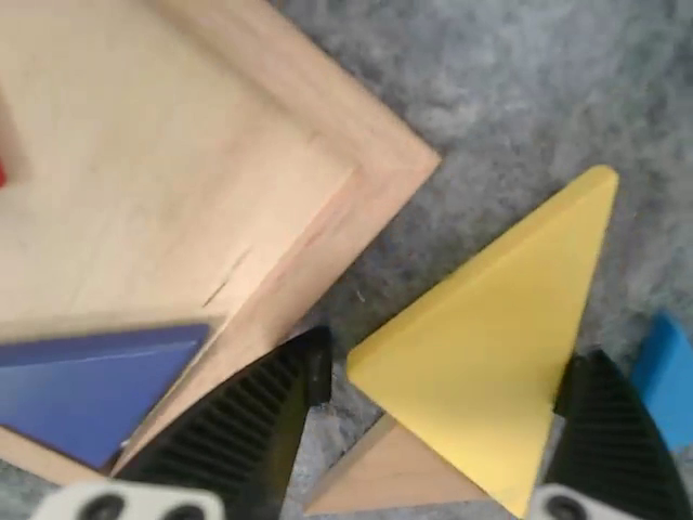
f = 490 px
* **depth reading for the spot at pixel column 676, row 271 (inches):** 4.2
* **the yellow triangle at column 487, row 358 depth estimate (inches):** 4.3
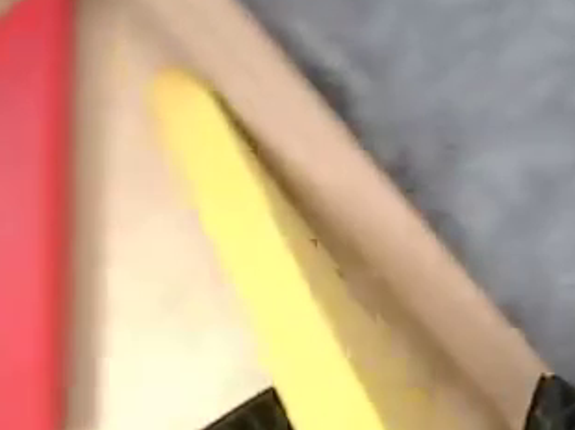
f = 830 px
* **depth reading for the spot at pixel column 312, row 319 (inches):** 3.9
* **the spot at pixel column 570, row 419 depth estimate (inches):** 4.3
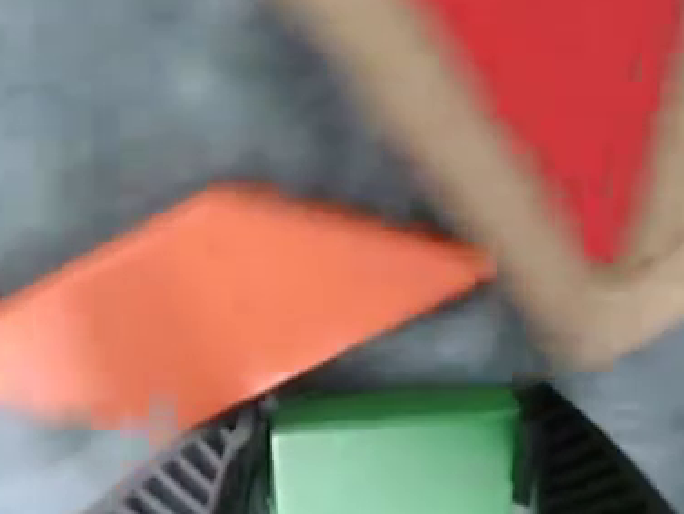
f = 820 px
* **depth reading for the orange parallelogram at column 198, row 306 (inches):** 4.1
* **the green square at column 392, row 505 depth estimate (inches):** 4.5
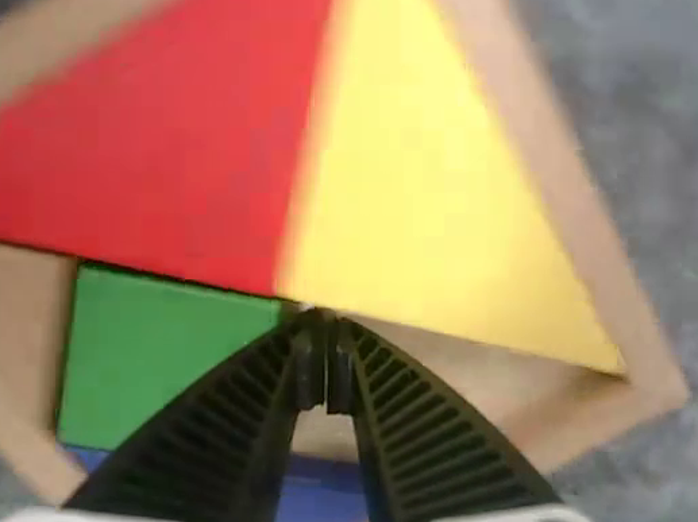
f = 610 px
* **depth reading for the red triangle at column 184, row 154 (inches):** 4.1
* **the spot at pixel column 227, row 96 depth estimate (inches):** 4.0
